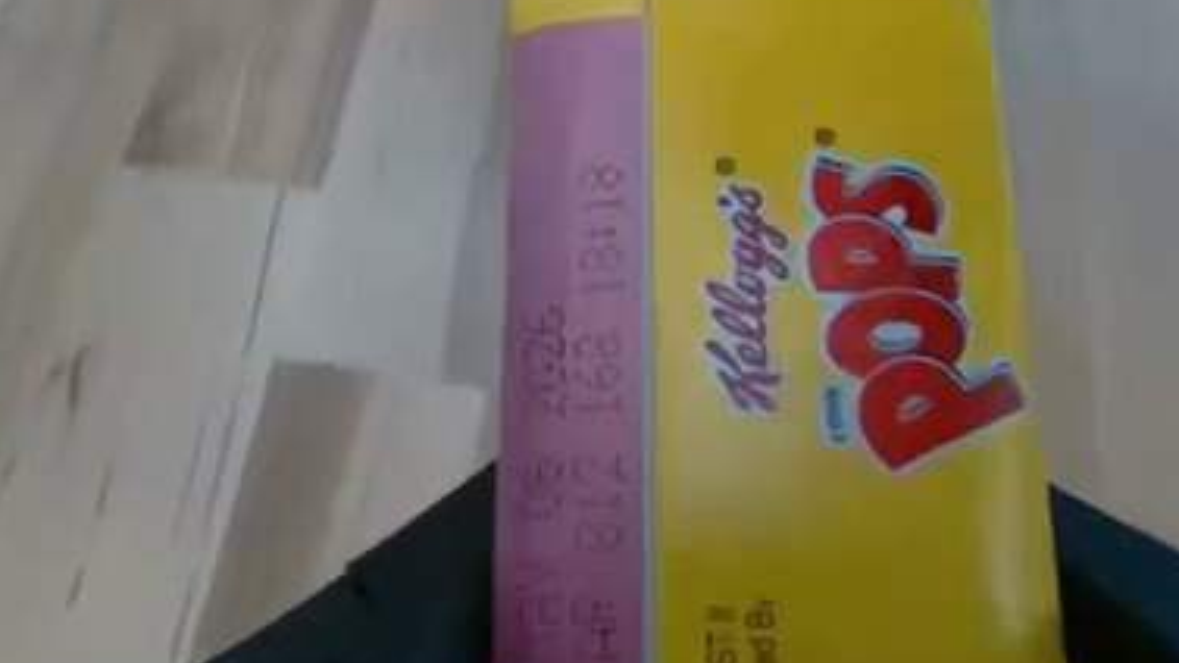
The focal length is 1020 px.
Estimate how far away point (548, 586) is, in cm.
7.3
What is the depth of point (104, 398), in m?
0.201
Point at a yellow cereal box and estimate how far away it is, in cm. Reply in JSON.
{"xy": [777, 580], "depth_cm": 7.2}
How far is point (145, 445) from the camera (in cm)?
19.9
